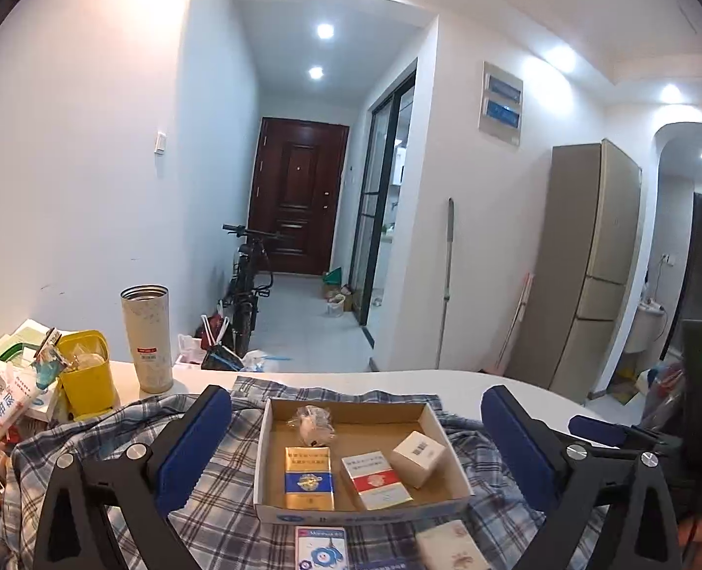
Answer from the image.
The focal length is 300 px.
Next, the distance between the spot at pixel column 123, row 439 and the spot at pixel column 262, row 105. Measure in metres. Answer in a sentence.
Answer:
From the spot at pixel column 123, row 439 to the spot at pixel column 262, row 105 it is 4.26 meters.
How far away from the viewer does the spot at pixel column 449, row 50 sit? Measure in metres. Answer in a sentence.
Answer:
Seen from the camera, the spot at pixel column 449, row 50 lies at a depth of 1.30 meters.
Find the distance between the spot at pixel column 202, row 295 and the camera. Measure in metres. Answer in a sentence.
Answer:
The spot at pixel column 202, row 295 sits 2.08 meters from the camera.
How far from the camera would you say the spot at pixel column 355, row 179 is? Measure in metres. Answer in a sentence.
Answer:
The z-distance from the camera to the spot at pixel column 355, row 179 is 3.42 meters.
